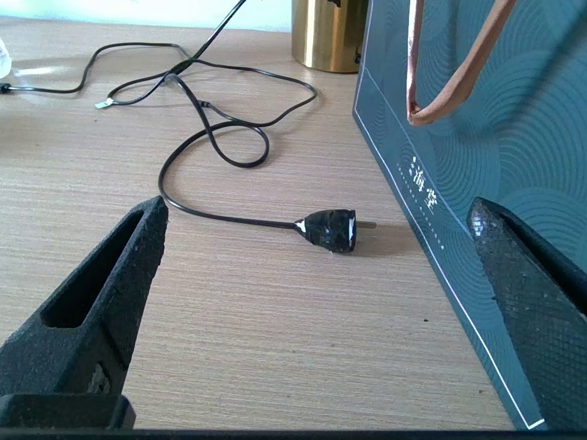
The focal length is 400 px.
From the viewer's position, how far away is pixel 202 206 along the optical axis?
0.324 metres

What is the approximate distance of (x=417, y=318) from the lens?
255 millimetres

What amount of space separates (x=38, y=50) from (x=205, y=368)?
52.7 cm

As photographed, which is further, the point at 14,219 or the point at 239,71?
the point at 239,71

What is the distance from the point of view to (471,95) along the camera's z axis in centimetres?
21.4

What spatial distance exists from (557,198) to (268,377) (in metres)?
0.172

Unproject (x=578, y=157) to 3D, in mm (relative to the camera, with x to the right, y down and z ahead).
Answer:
(111, -24, 153)

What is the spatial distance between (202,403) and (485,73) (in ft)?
0.759

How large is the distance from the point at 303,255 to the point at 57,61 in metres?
0.446

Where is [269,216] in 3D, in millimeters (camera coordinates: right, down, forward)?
(-19, -3, 317)

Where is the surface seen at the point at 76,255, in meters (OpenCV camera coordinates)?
(-0.160, 0.026, 0.286)

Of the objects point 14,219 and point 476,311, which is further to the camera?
point 14,219

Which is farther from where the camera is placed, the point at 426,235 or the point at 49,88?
the point at 49,88

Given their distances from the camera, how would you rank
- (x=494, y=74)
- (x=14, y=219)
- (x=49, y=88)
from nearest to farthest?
(x=494, y=74) → (x=14, y=219) → (x=49, y=88)

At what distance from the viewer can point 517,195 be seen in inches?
7.45

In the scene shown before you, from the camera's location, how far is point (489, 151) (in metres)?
0.206

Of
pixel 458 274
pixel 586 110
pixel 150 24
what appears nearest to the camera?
pixel 586 110

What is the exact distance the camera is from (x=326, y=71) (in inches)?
18.88

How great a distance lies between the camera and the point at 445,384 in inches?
8.87

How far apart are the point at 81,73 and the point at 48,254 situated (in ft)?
0.973

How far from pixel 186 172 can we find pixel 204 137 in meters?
0.054

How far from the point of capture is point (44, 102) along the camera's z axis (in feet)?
1.417

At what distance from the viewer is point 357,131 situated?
15.49 inches
